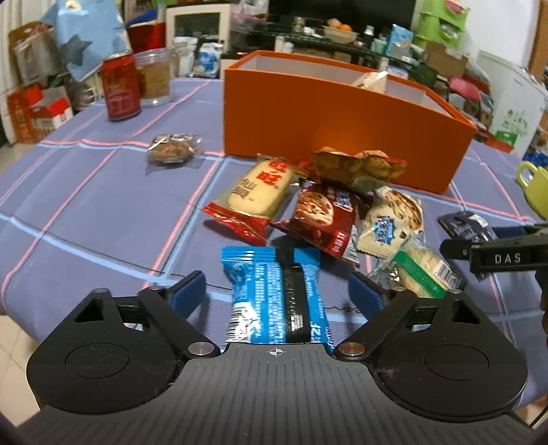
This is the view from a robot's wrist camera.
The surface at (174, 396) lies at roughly 4.3 cm from the camera.
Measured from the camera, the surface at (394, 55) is 128.8 cm away.
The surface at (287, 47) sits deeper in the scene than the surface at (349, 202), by 115.8 cm.
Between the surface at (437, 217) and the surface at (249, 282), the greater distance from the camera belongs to the surface at (437, 217).
